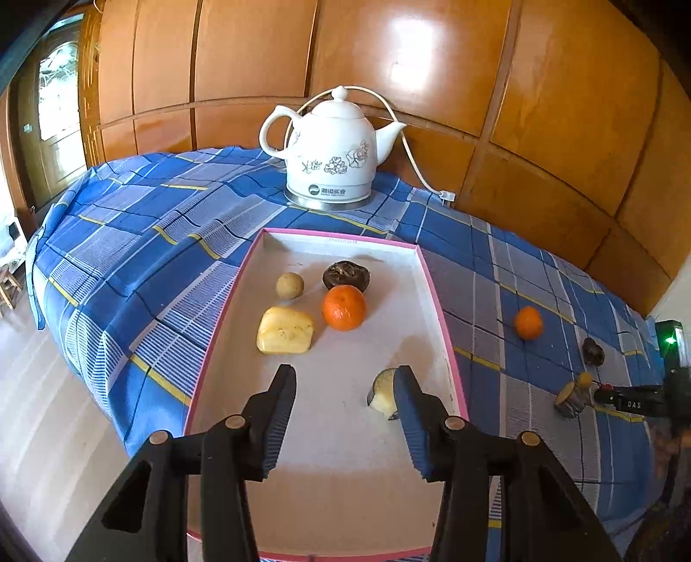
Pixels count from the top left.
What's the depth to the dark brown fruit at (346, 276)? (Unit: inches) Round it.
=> 10in.
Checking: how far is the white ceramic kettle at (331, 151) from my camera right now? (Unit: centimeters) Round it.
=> 33cm.
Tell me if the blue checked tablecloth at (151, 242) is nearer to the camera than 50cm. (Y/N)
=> Y.
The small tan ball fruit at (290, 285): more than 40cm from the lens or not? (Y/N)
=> N.
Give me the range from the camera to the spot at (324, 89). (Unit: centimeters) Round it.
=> 43cm.
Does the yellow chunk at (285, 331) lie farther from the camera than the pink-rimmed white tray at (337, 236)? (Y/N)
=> N.
